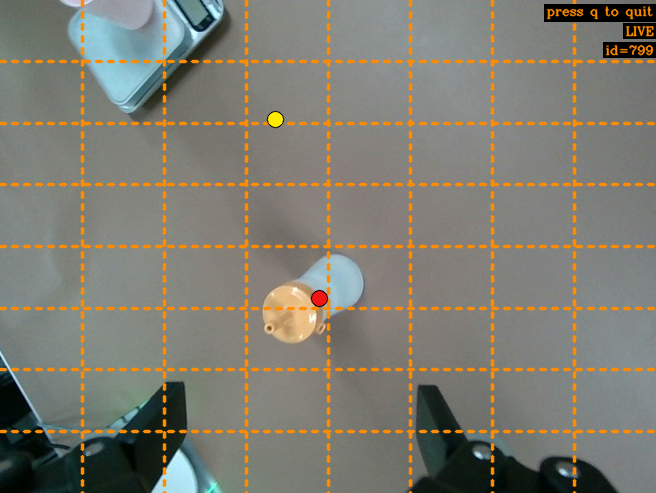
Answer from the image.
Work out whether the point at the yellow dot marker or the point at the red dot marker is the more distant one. the point at the yellow dot marker
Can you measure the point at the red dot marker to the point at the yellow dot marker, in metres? approx. 0.259 m
